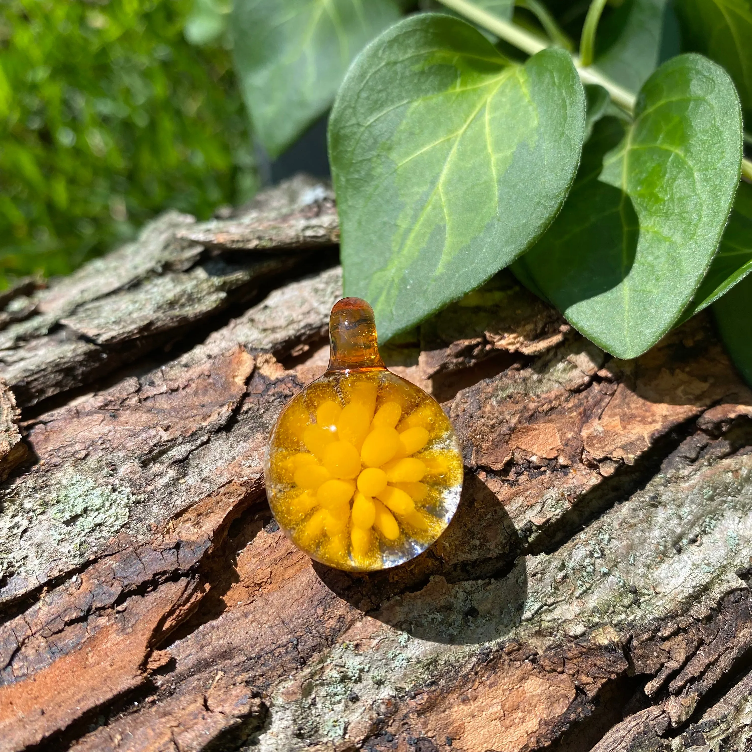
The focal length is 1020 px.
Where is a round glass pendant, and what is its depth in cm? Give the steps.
Position in the image: (361, 458)
Edges: (350, 298), (370, 568)
Apparent span = sqrt((370 - 350)**2 + (568 - 298)**2) = 271 px
Real span ~ 3.1 cm
Distance = focal length * real span / apparent span = 1020 * 3.1 / 271 = 11.7 cm
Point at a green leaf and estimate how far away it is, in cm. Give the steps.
Position in the image: (446, 162)
Edges: (381, 338), (496, 52)
Apparent span = sqrt((496 - 381)**2 + (338 - 52)**2) = 308 px
Real span ~ 4.1 cm
Distance = focal length * real span / apparent span = 1020 * 4.1 / 308 = 13.6 cm
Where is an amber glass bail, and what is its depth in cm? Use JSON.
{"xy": [353, 336], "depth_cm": 12.6}
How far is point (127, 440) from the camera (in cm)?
13.3
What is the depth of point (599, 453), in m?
0.131
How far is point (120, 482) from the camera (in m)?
0.128
